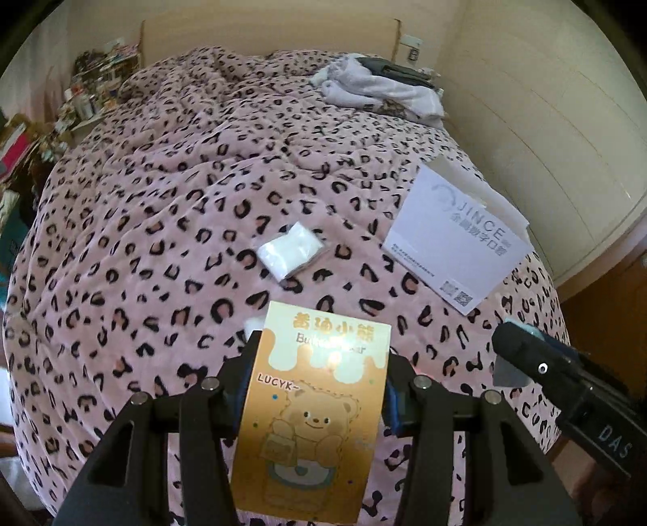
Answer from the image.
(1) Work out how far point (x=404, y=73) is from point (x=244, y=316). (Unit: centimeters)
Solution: 100.6 centimeters or so.
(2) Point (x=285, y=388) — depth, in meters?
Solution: Roughly 0.074 meters from the viewpoint.
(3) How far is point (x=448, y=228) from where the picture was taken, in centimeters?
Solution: I'd say 31.7 centimeters.
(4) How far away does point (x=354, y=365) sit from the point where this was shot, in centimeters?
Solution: About 7.9 centimeters.
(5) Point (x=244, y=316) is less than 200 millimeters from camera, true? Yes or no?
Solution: no
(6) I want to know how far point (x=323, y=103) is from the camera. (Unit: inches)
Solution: Close to 28.9 inches.
